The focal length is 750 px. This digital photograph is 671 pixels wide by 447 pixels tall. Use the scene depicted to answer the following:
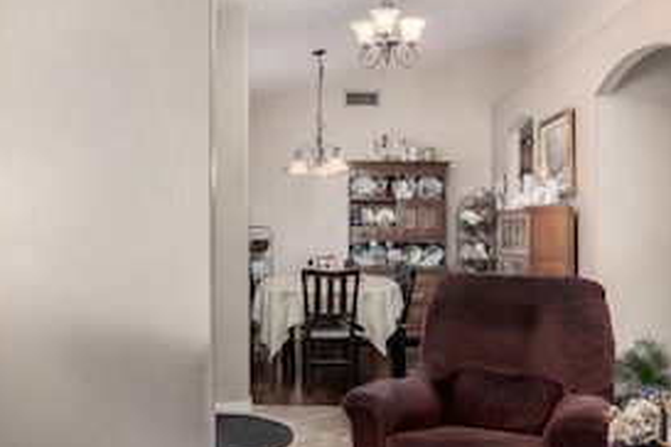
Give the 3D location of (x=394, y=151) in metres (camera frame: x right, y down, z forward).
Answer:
(0.57, -0.71, 7.29)

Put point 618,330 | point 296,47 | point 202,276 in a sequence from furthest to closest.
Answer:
point 296,47
point 618,330
point 202,276

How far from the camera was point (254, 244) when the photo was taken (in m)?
7.25

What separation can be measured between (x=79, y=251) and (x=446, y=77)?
486 centimetres

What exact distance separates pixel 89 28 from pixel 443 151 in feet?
15.0

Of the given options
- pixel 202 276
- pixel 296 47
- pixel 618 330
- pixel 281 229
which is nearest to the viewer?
pixel 202 276

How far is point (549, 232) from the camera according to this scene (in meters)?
5.20

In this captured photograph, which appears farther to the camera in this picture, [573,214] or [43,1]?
[573,214]

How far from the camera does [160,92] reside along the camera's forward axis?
3.28 m

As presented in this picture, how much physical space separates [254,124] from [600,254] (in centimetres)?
391

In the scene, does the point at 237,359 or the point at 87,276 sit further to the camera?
the point at 237,359

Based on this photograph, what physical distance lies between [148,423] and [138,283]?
0.62m

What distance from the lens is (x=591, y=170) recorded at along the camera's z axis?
4.80 meters

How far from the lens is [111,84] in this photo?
131 inches

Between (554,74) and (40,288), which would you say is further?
(554,74)

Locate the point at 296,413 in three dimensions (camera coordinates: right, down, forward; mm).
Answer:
(-260, 1246, 4890)

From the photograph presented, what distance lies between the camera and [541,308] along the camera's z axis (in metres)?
3.15

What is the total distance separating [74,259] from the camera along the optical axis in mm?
3385

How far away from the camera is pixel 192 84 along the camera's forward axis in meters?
3.25

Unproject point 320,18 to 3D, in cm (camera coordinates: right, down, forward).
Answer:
(-11, -145, 527)

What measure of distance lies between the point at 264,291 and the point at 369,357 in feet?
4.38

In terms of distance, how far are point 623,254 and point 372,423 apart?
8.47 ft

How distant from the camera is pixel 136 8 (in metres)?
3.31
